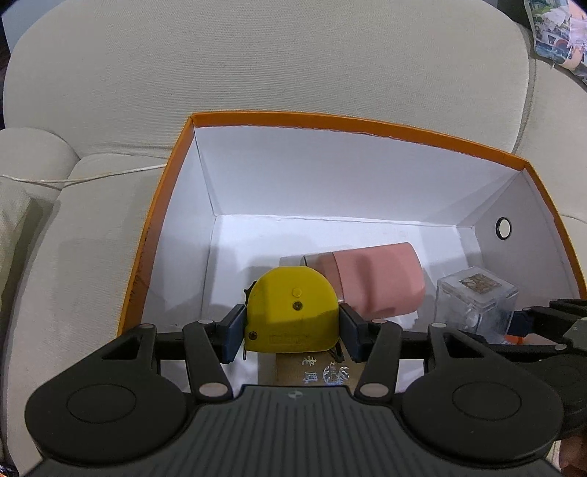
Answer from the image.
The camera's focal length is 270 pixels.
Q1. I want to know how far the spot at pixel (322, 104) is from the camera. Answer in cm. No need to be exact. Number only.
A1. 31

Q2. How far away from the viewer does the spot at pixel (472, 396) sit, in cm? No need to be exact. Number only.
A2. 5

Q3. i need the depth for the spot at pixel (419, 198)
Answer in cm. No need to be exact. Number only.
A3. 24

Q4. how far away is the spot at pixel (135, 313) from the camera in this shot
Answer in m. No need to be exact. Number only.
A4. 0.11

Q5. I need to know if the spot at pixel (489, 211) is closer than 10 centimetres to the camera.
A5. No.

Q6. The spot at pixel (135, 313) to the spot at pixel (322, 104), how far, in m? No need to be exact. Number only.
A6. 0.31

